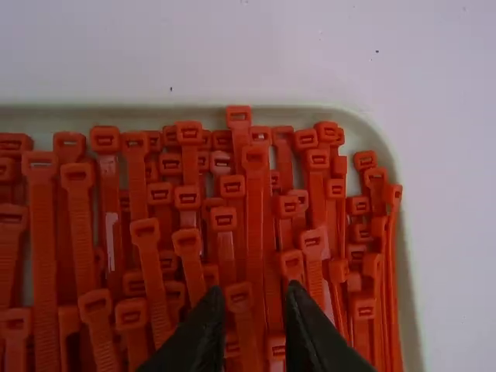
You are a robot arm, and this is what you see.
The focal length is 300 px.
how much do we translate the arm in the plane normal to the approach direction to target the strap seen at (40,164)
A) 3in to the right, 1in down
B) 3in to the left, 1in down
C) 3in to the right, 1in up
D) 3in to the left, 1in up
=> D) 3in to the left, 1in up
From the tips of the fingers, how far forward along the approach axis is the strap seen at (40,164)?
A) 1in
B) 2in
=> A) 1in
